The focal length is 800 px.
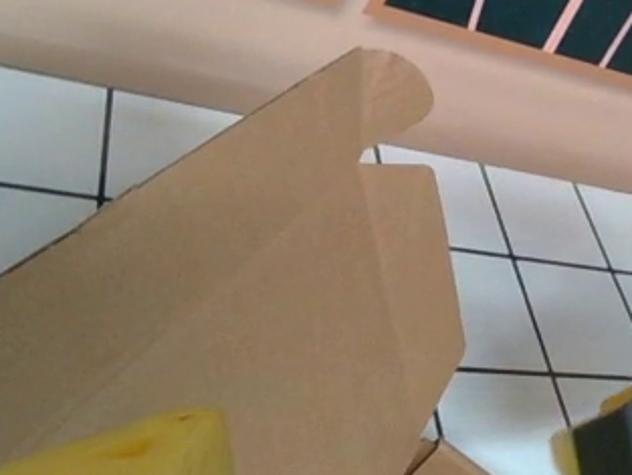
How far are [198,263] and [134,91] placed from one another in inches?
13.22

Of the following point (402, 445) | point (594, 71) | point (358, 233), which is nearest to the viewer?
point (358, 233)

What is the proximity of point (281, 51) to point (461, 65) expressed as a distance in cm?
13.8

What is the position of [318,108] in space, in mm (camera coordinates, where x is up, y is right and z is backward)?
(50, 1, -307)

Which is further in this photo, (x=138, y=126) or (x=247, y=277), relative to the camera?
(x=138, y=126)

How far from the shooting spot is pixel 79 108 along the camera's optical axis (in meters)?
0.537

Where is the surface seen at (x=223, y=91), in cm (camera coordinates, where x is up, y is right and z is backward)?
(10.6, -6.6, -58.5)

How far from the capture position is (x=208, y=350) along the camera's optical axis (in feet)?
0.907

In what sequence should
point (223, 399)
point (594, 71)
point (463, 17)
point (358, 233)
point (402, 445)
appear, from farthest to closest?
1. point (594, 71)
2. point (463, 17)
3. point (402, 445)
4. point (358, 233)
5. point (223, 399)

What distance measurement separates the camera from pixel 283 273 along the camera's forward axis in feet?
0.999

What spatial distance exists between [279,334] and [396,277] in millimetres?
81

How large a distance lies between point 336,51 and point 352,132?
0.263 m

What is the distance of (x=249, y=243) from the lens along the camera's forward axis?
28.6 cm

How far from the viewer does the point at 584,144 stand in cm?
68.5

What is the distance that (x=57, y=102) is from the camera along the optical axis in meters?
0.534

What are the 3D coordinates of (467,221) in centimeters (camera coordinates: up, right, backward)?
(1.3, 11.7, -61.0)

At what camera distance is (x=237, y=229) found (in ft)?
0.920

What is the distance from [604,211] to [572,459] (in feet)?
1.195

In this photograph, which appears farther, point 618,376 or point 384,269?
point 618,376

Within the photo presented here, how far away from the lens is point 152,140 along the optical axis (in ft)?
1.781

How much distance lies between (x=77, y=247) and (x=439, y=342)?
229 millimetres

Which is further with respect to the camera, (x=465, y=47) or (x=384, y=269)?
(x=465, y=47)

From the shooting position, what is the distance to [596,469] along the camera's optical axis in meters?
0.365
